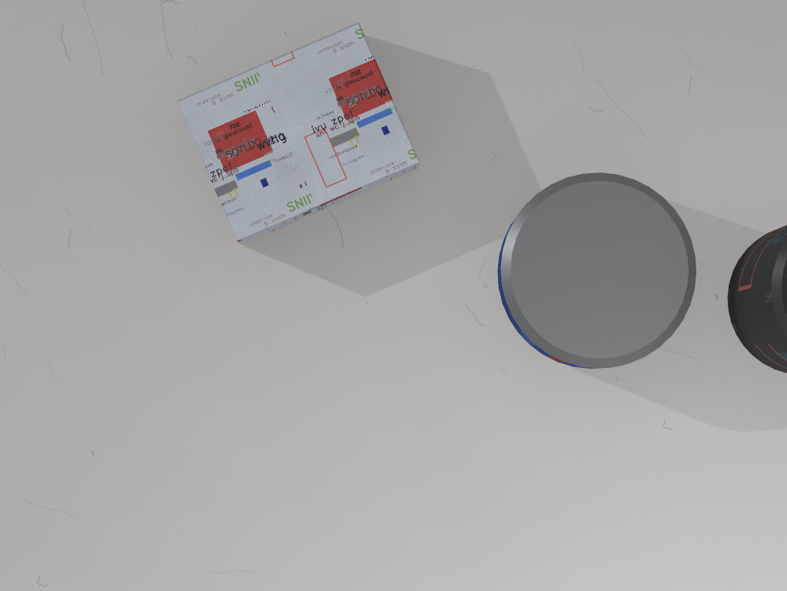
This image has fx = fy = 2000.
the box at (299, 134) depth (from camera) ... 34 inches
the can at (596, 271) observed depth ... 34 inches
true distance the can at (596, 271) to the spot at (434, 0) ... 6 inches
camera-to-spot at (539, 348) distance ... 34 inches
spatial distance the spot at (539, 348) to the spot at (300, 57) ... 6 inches
the spot at (434, 0) depth (from camera) ... 36 inches
